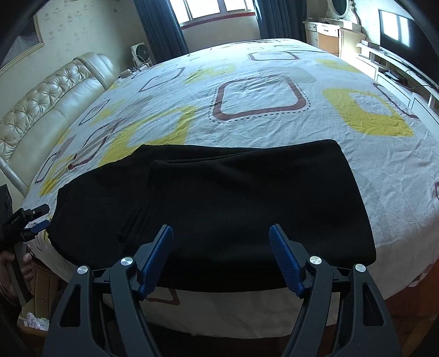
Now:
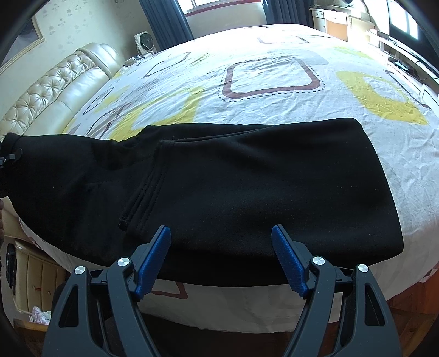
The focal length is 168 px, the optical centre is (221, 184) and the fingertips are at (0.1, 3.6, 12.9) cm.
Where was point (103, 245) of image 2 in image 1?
[102, 255]
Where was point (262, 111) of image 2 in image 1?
[248, 133]
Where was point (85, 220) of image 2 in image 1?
[83, 232]
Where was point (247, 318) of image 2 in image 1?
[236, 323]
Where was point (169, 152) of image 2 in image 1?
[163, 172]
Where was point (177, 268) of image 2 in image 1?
[171, 275]
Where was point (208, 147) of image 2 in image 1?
[198, 168]
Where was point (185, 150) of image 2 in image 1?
[177, 170]
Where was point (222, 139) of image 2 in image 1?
[211, 162]
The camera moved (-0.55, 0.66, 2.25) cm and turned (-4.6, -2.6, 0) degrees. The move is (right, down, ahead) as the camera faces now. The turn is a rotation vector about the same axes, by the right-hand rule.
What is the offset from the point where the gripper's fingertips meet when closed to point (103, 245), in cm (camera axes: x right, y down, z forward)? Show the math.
Same point in image 1: (102, 255)
Lens distortion: too large to triangulate
Estimated depth ≈ 17.1 cm
Right of the camera ≈ -15.7 cm
Down from the camera ≈ 8.2 cm
From the fingertips = (right, down, depth) − fingertips = (-15.7, 8.2, 17.1) − (0.1, 3.6, 12.9) = (-15.8, 4.6, 4.2) cm
Between the fingers? no
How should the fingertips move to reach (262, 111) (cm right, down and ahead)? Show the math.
Same point in image 1: (248, 133)
Lens distortion: small
Corrected for the turn = (248, 133) rotated by (4.6, 2.6, 0) degrees = (257, 117)
Disparity in y = 117 − 111 = 6 px, too small to triangulate
Estimated depth ≈ 24.0 cm
Right of the camera ≈ 6.3 cm
Down from the camera ≈ -11.3 cm
From the fingertips = (right, down, depth) − fingertips = (6.3, -11.3, 24.0) − (0.1, 3.6, 12.9) = (6.2, -14.9, 11.1) cm
Between the fingers? no
